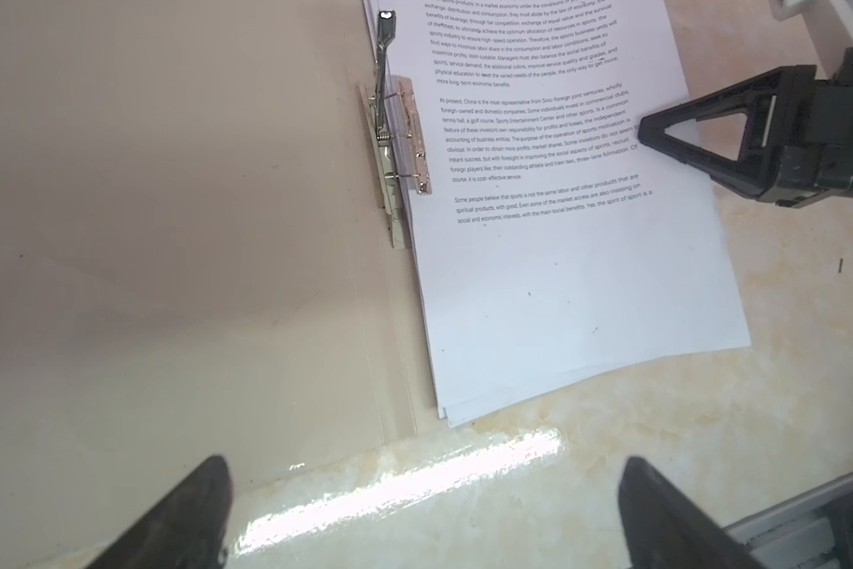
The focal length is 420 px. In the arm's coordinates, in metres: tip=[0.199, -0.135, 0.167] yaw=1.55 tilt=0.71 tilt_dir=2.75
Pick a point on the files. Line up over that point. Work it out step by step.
Files: pixel (551, 230)
Spot straight below the gripper: (337, 386)
Offset right in the picture ≈ 0.147 m
Offset up in the picture ≈ 0.094 m
Picture right, in the arm's axes = (cos(yaw), sin(yaw)) = (cos(1.55), sin(1.55)) = (0.021, 1.000)
Picture up, in the arm's axes = (-sin(yaw), cos(yaw)) = (-1.000, 0.021)
Move = offset right × picture right + offset up × picture up = 0.147 × (0.021, 1.000) + 0.094 × (-1.000, 0.021) = (-0.091, 0.149) m
Goal = tip + move = (0.199, -0.135) + (-0.091, 0.149) = (0.108, 0.014) m
Length of the move = √((-0.091)² + 0.149²) = 0.175 m
Lined up before moving (within 0.02 m)? 0.175 ≥ 0.02, so no
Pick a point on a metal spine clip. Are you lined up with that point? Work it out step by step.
Metal spine clip: pixel (394, 145)
Spot straight below the gripper: (337, 386)
Offset right in the picture ≈ 0.029 m
Offset up in the picture ≈ 0.135 m
Picture right, in the arm's axes = (cos(yaw), sin(yaw)) = (cos(1.55), sin(1.55)) = (0.021, 1.000)
Picture up, in the arm's axes = (-sin(yaw), cos(yaw)) = (-1.000, 0.021)
Move = offset right × picture right + offset up × picture up = 0.029 × (0.021, 1.000) + 0.135 × (-1.000, 0.021) = (-0.134, 0.032) m
Goal = tip + move = (0.199, -0.135) + (-0.134, 0.032) = (0.065, -0.103) m
Length of the move = √((-0.134)² + 0.032²) = 0.138 m
Lined up (within 0.02 m)? 0.138 ≥ 0.02, so no
